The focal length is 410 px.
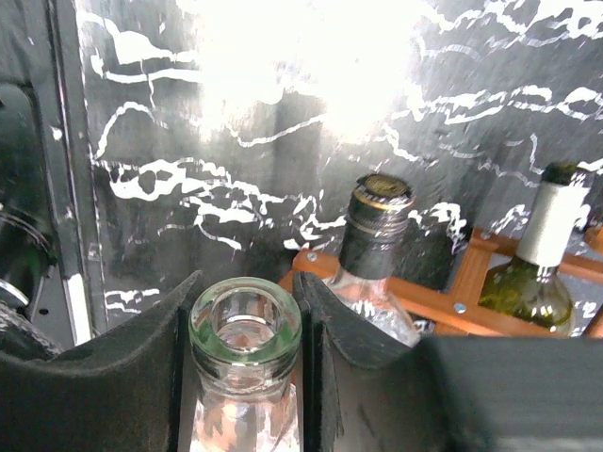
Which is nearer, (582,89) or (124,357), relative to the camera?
(124,357)

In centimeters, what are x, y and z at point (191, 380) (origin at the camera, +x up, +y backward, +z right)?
(-4.2, -10.8, -3.0)

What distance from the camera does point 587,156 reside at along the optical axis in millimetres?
354

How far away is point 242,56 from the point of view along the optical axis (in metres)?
0.222

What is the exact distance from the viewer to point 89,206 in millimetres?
240

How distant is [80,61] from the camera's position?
19.8 cm

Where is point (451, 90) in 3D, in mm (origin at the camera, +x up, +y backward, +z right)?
(89, -276, 98)

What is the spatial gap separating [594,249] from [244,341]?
1.301 ft

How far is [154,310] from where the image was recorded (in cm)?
9.9

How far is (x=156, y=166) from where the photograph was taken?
240 millimetres

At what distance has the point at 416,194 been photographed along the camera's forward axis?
318 mm

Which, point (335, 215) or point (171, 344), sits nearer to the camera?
point (171, 344)

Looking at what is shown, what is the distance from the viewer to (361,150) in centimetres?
28.0

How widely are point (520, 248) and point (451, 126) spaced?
104mm

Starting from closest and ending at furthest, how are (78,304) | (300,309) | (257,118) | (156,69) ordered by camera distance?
1. (300,309)
2. (156,69)
3. (257,118)
4. (78,304)

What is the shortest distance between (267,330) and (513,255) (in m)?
0.275

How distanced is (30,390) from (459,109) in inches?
11.71
